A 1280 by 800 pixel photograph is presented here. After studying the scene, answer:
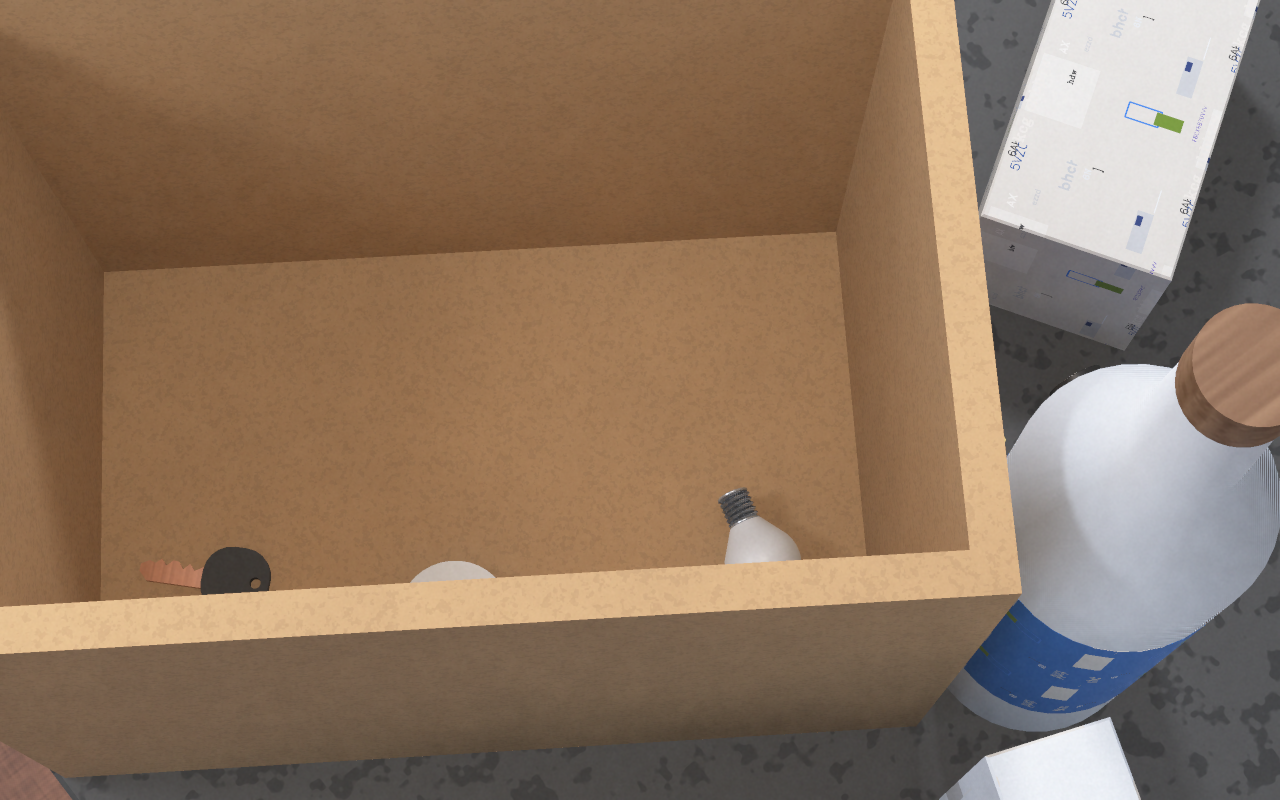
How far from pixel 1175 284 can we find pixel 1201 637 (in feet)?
0.442

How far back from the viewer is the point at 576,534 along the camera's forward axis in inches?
31.73

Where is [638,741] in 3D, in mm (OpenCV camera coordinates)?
(-1, 120, 783)

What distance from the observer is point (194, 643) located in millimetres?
575

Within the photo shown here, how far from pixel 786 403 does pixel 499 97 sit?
178 mm

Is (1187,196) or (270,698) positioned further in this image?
(1187,196)

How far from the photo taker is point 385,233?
81.5 centimetres

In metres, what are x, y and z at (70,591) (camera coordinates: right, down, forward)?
(-0.192, 0.065, 0.753)

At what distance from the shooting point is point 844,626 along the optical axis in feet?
1.990

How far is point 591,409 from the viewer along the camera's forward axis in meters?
0.820

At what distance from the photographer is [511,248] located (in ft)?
2.747

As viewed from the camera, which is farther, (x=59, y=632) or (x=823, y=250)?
(x=823, y=250)

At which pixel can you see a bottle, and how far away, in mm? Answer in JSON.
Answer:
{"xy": [1133, 522], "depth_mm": 581}

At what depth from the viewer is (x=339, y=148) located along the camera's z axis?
741 millimetres

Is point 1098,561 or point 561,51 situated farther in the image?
point 561,51

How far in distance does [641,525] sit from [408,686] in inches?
6.82

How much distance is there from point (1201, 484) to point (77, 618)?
28.8 cm

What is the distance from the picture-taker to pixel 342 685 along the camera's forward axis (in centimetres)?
64.5
